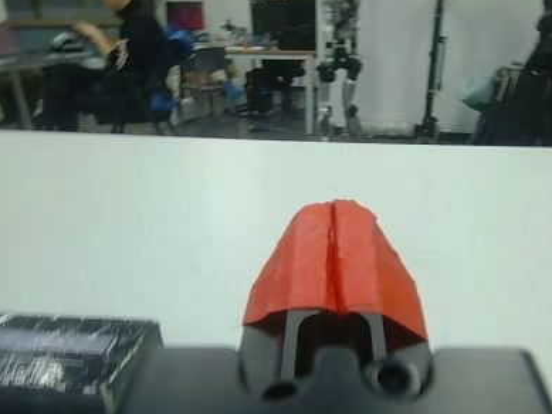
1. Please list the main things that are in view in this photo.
Gripper, white tabletop, black box-like object, seated person, desks, chairs
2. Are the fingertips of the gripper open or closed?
The fingertips of the gripper are closed together.
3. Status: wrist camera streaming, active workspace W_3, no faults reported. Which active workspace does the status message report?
W_3
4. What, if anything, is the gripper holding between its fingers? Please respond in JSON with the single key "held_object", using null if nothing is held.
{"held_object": null}
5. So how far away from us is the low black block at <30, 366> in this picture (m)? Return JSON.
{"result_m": 0.2}
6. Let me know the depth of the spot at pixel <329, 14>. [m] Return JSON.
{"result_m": 3.1}
